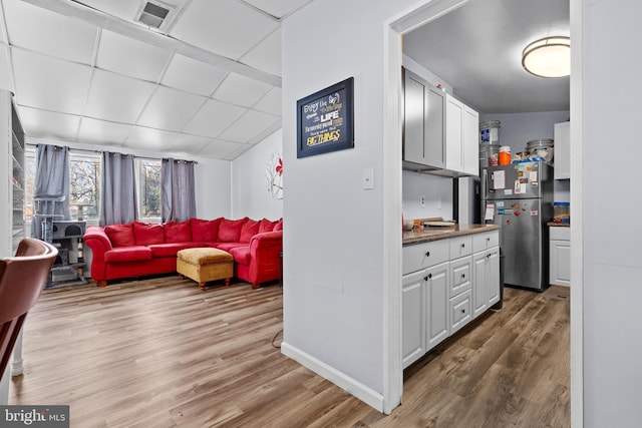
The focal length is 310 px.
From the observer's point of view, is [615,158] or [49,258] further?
[615,158]

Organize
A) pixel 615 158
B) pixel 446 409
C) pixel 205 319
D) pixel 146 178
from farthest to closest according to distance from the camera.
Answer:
pixel 146 178 → pixel 205 319 → pixel 446 409 → pixel 615 158

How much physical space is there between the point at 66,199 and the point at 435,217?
5206 mm

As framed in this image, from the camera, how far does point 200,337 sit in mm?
2551

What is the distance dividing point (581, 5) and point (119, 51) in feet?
11.3

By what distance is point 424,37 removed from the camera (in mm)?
2605

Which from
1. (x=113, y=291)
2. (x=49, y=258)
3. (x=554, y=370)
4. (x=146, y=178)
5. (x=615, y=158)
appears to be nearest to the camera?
(x=49, y=258)

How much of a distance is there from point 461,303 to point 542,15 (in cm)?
220

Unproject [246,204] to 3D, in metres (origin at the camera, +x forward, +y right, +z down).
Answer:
(6.20, -1.48, -0.18)

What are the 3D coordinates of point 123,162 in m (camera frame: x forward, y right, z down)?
(5.15, -3.25, -0.84)

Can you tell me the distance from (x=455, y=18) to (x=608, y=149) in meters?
1.84

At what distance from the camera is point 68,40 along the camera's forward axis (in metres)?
2.73

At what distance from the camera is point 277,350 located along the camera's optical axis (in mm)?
2311

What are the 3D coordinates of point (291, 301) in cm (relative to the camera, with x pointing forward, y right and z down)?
(222, -21, 62)

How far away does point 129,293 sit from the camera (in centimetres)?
389

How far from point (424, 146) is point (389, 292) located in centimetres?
145

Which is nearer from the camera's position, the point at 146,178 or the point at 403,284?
the point at 403,284

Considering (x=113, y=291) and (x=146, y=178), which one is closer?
(x=113, y=291)

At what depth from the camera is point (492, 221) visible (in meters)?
4.21

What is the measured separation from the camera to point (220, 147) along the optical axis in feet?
18.5

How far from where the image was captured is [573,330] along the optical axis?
3.46 feet

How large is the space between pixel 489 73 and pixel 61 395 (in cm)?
430

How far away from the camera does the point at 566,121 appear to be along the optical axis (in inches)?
166
